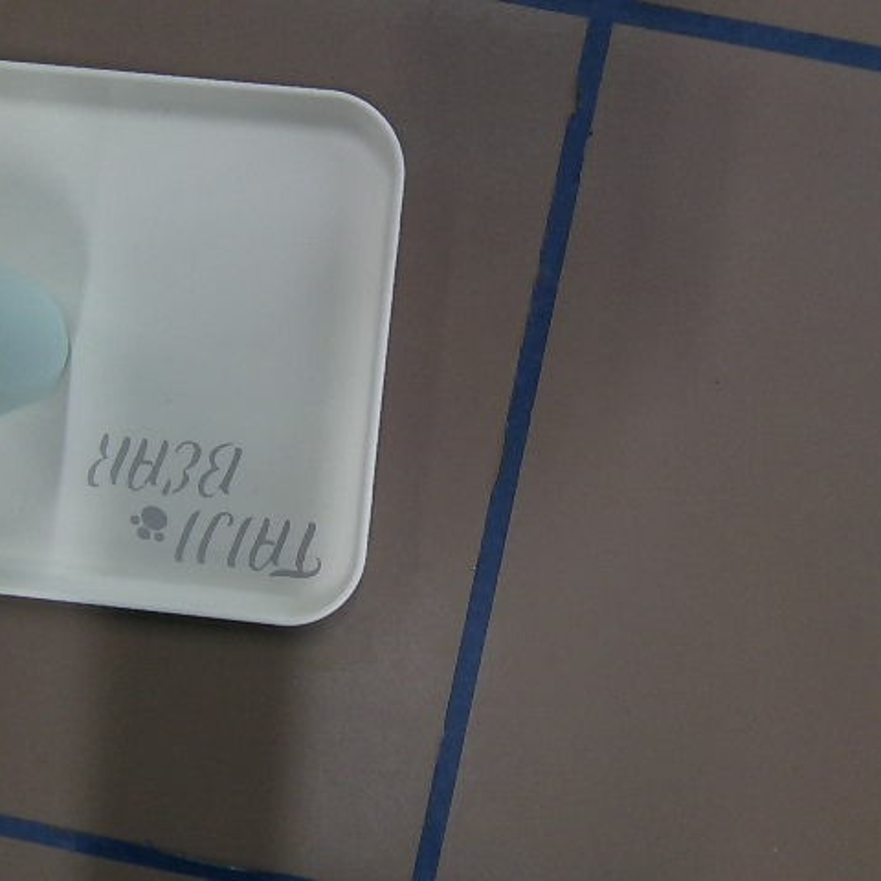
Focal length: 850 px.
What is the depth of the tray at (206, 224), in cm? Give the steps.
Actual span ≈ 22.5 cm
Edges: (62, 599), (108, 72)
Apparent span = √((108 - 62)² + (599 - 72)²) = 529 px
Distance = focal length × actual span / apparent span = 850 × 22.5 / 529 = 36.2 cm
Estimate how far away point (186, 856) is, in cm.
38.1
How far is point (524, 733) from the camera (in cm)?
37.4
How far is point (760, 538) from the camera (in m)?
0.366
